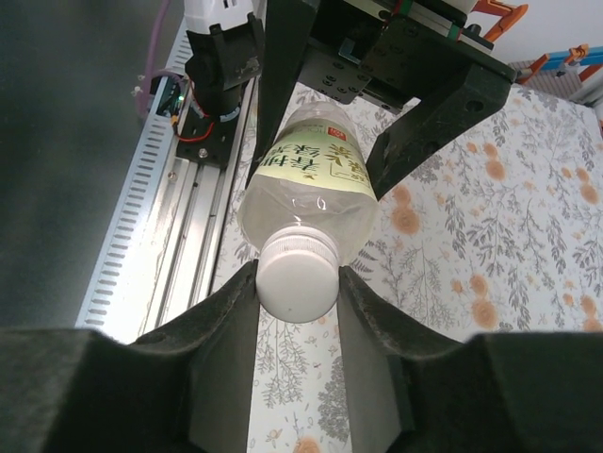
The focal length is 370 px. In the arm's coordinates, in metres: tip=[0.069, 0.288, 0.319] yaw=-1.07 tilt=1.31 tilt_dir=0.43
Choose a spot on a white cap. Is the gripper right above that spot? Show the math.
White cap: at (297, 281)
Spot straight below the gripper: (299, 272)
Offset right in the image ≈ -0.005 m
Offset up in the image ≈ -0.009 m
Image right, in the arm's axes = (cos(yaw), sin(yaw)) = (cos(-1.07), sin(-1.07)) = (0.480, -0.877)
Image up, in the arm's axes = (-sin(yaw), cos(yaw)) = (0.877, 0.480)
Move = offset right × image right + offset up × image up = -0.005 × (0.480, -0.877) + (-0.009) × (0.877, 0.480) = (-0.010, 0.000) m
Target = tip + move = (0.069, 0.288) + (-0.010, 0.000) = (0.059, 0.288) m
Length of the move = √((-0.010)² + 0.000²) = 0.010 m
Lined up (within 0.02 m)? 0.010 < 0.02, so yes
